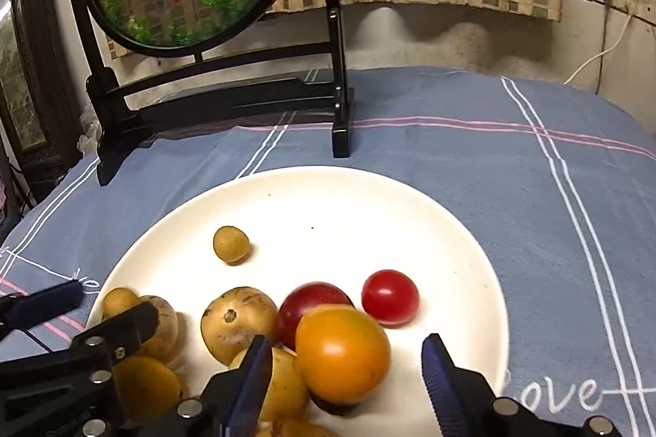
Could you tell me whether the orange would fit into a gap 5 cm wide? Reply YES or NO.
YES
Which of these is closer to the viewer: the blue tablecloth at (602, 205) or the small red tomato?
the small red tomato
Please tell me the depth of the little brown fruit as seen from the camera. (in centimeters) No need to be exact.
around 23 cm
